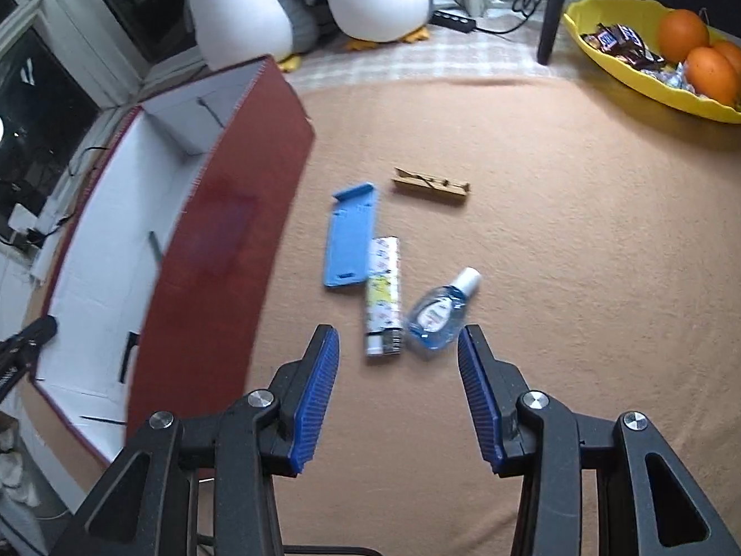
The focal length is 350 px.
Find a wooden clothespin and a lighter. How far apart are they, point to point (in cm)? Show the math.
Wooden clothespin: pixel (432, 187), depth ≈ 25.1 cm
Lighter: pixel (382, 296), depth ≈ 22.2 cm
Gap across the image ≈ 8.4 cm
Depth gap = 25.1 − 22.2 = 2.9 cm
Distance = √(gap across the image² + depth gap²) = √(8.4² + 2.9²) = 8.9 cm
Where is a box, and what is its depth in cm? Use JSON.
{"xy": [223, 243], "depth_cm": 20.2}
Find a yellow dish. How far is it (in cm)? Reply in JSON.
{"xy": [635, 78], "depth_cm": 22.9}
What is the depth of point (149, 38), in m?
0.481
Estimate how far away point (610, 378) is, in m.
0.175
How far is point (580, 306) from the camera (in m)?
0.200
